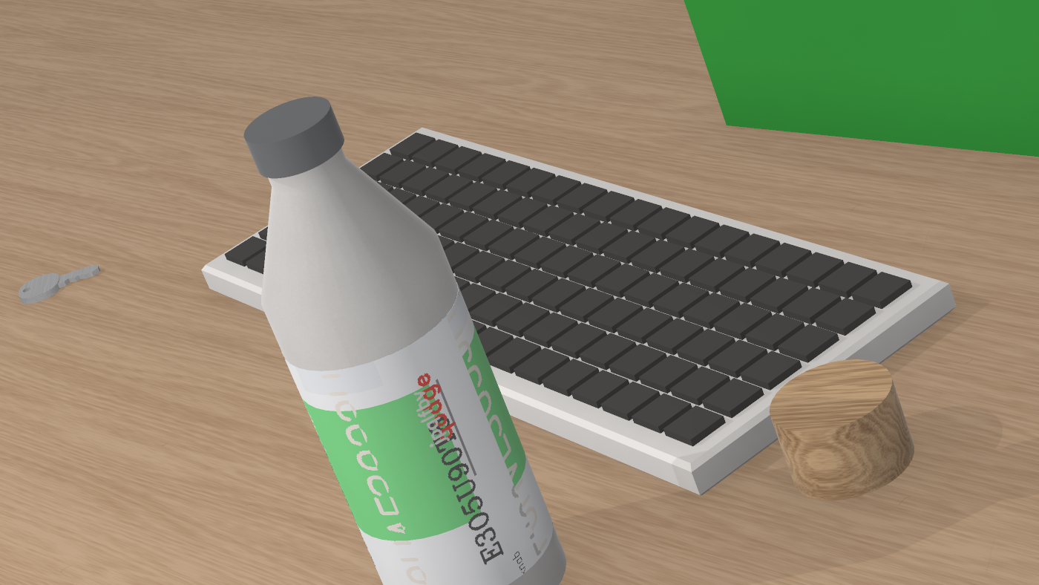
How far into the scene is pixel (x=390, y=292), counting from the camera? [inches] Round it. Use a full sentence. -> The z-distance from the camera to pixel (x=390, y=292) is 38 in.
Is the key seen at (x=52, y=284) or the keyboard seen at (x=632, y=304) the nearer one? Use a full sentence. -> Checking the key seen at (x=52, y=284) against the keyboard seen at (x=632, y=304), the one with less depth is the keyboard.
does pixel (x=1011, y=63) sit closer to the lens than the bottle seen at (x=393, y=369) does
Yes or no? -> no
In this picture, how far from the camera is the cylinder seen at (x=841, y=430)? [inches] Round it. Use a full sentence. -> The scene depth at the cylinder seen at (x=841, y=430) is 39 in.
